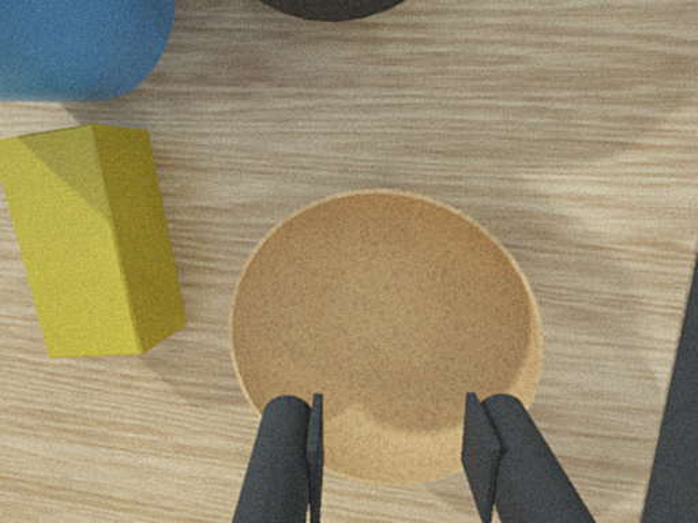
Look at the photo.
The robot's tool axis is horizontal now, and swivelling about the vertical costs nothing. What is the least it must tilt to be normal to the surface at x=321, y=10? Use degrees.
0°
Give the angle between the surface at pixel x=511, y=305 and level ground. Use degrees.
64°
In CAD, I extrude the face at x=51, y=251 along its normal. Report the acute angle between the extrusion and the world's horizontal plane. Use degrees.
90°
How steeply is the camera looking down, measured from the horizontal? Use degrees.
74°
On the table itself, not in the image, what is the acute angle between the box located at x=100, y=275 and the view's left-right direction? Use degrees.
83°
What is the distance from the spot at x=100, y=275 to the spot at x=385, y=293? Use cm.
9.7 centimetres
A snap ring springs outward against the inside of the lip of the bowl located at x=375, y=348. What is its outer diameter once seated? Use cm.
8.8 centimetres
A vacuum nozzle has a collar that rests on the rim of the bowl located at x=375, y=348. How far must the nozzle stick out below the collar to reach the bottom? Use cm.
3.5 centimetres
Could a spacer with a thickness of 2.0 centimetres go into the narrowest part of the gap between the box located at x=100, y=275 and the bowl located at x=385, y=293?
yep
